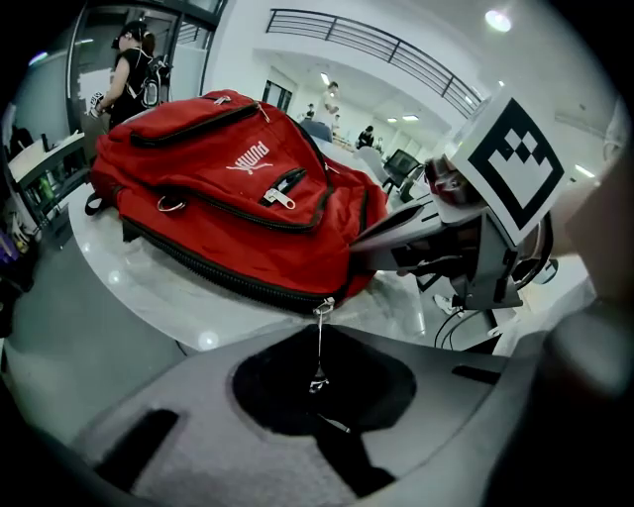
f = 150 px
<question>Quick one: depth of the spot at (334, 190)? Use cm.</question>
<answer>27.0cm.</answer>
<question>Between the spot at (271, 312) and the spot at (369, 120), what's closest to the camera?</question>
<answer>The spot at (271, 312).</answer>
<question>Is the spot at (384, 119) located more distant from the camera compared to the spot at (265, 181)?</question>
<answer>Yes.</answer>
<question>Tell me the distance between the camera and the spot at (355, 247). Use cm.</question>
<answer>15.0cm.</answer>
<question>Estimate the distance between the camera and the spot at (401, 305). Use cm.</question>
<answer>16.9cm.</answer>
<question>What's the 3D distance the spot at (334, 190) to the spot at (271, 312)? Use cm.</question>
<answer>23.7cm.</answer>
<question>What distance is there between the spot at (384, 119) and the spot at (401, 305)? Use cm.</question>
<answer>572.2cm.</answer>
